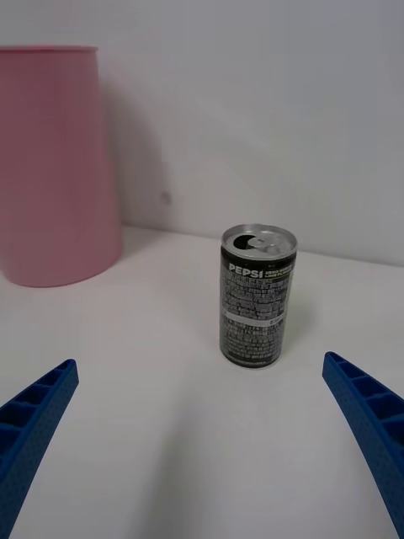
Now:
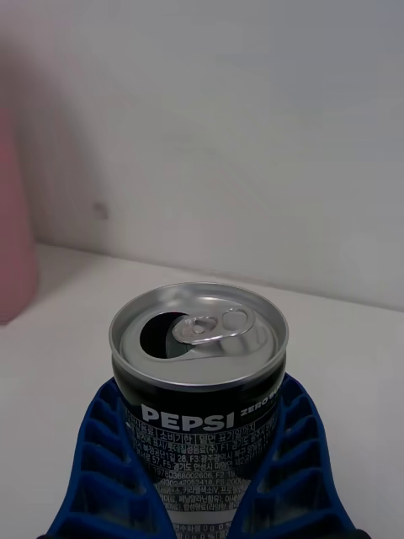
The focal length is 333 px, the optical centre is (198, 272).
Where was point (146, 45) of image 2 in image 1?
[194, 75]
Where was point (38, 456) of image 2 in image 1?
[128, 336]
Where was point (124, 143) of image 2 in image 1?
[181, 145]
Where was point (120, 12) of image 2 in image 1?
[177, 56]
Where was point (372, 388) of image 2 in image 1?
[365, 313]
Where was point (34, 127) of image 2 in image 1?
[118, 139]
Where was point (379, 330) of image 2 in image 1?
[382, 279]
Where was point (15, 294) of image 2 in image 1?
[108, 251]
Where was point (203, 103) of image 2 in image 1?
[236, 111]
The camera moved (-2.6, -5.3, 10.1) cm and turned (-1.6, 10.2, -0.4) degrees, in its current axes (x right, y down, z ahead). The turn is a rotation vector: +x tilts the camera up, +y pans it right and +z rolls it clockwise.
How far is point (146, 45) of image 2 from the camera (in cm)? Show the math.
Match in image 1: (194, 75)
Lens distortion: too large to triangulate
Estimated depth ≈ 25.2 cm
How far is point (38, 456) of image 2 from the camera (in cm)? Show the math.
Match in image 1: (128, 336)
Lens distortion: small
With the camera's turn undone = (128, 336) rotated by (1.6, -10.2, 0.4) degrees = (63, 329)
Parallax in y = 329 - 456 = -127 px
Pixels from centre = 329 - 272 = 57 px
Depth = (focal length × move down - pixels from centre × move ahead) / parallax = (333 × (-5.3) - 57 × 10.1) / (-127) = (-1764.9 - 575.7) / (-127) = -2340.6 / (-127) = 18.4 cm
